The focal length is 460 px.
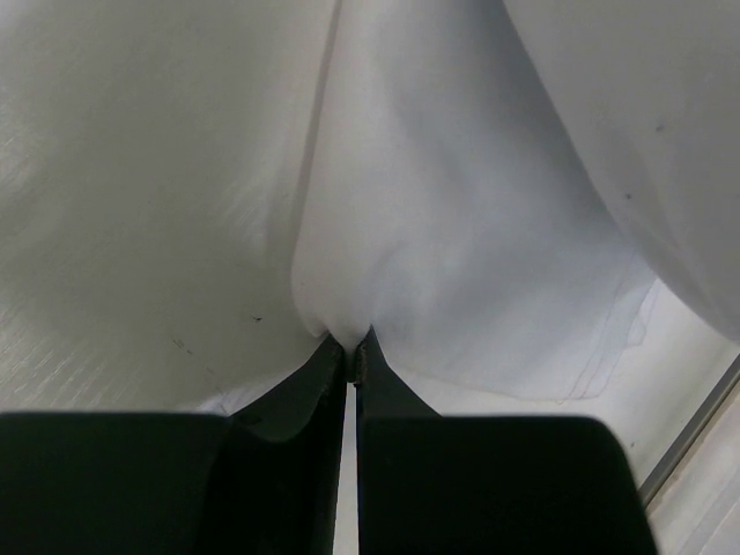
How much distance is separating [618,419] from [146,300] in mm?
248

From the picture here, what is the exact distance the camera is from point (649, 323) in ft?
0.770

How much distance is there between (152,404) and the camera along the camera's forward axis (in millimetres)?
125

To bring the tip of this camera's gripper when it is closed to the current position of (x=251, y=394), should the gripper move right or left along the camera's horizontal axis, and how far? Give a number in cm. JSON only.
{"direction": "left", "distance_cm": 3.0}

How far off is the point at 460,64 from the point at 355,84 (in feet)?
0.117

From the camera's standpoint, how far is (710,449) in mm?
308

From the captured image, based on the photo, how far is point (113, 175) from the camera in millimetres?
105

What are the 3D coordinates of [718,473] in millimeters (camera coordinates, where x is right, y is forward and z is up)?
(258, 333, -142)

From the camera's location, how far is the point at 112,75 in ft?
0.324

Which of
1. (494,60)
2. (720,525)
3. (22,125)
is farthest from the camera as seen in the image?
(720,525)

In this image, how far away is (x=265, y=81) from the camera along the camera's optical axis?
113mm

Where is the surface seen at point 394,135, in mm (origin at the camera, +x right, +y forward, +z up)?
(7, 132, 43)

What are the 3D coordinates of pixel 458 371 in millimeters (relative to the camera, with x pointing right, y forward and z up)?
(34, 176, -35)

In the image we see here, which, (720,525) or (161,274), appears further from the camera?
(720,525)

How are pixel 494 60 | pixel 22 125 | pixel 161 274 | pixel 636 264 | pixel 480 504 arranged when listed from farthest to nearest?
pixel 636 264, pixel 494 60, pixel 161 274, pixel 22 125, pixel 480 504

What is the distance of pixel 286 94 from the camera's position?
11.6cm

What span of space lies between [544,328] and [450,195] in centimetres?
8.0

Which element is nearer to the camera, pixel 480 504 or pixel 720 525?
pixel 480 504

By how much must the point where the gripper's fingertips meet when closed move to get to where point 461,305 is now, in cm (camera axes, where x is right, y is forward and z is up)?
(3.9, 1.5, 0.8)

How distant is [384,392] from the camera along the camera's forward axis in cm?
9.0

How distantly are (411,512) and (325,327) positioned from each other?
11.3 centimetres

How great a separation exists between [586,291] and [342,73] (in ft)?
0.469

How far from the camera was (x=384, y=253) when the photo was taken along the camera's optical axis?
14.2cm

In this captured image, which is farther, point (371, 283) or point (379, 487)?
point (371, 283)

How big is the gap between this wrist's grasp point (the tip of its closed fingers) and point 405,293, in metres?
0.022

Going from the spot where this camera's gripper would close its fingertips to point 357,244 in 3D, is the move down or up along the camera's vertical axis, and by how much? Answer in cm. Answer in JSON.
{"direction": "up", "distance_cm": 2.8}

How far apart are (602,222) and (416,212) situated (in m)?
0.092
